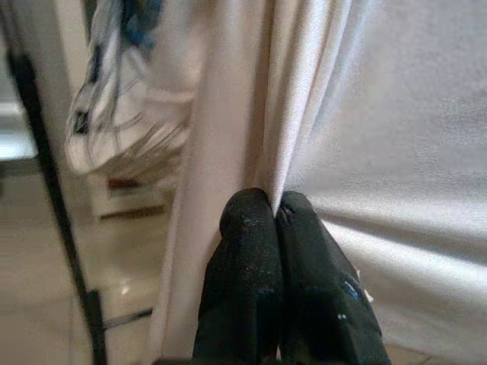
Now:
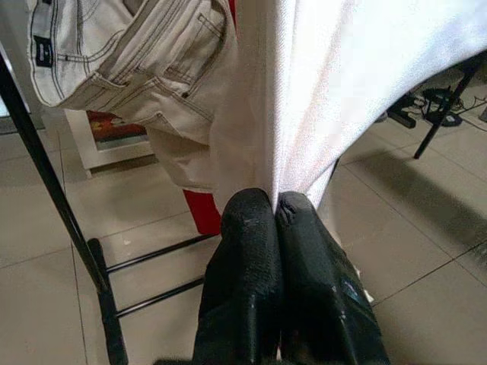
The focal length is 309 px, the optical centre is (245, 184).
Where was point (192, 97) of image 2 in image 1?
hidden
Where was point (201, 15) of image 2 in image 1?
hidden
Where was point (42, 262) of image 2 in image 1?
[39, 312]
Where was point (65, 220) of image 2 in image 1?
[72, 275]
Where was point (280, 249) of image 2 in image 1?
on the gripper
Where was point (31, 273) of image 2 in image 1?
[26, 324]
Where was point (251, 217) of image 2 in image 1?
on the gripper
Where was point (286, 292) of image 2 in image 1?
on the gripper
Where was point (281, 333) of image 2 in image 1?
on the gripper
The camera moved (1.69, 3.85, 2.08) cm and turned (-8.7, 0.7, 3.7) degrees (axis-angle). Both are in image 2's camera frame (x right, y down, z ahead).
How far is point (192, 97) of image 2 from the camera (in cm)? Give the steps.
In image 1: hidden, so can't triangulate
Depth by eye ≈ 43.0 cm
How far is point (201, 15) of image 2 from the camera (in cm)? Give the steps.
In image 1: hidden, so can't triangulate
Depth by eye ≈ 36.7 cm
